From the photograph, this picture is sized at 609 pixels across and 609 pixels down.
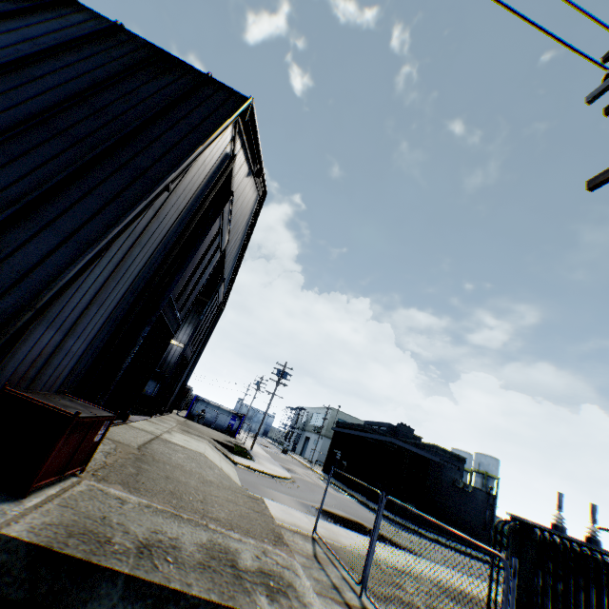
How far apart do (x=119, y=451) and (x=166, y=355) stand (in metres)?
22.2

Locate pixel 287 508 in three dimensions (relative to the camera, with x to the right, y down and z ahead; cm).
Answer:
(-69, 848, 1265)

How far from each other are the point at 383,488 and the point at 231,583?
1215 inches

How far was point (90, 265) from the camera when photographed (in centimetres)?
598

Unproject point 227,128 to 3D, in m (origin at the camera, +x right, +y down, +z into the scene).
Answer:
(-2.52, -5.77, 10.02)

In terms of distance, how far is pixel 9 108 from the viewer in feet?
20.9

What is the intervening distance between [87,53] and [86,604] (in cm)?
1159

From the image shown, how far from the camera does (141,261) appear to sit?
834 cm

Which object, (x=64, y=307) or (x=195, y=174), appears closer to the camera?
(x=64, y=307)

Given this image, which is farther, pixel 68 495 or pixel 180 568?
pixel 68 495

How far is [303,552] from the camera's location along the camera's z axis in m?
8.35

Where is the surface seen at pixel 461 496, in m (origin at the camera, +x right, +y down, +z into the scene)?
(15.46, 18.94, 30.08)

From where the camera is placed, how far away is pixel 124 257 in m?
7.34

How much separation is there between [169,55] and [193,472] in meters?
13.1

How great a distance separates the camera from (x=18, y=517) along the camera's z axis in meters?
3.85

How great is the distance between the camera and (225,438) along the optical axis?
26.8m

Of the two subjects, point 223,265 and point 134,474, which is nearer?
point 134,474

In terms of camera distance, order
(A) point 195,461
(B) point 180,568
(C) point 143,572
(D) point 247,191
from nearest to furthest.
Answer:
(C) point 143,572, (B) point 180,568, (A) point 195,461, (D) point 247,191

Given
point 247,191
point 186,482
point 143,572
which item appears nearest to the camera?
point 143,572

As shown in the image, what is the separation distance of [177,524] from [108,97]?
9.73 metres

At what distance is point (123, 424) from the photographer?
1304 cm

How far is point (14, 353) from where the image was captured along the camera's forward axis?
5.24 metres

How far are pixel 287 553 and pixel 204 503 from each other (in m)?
2.27
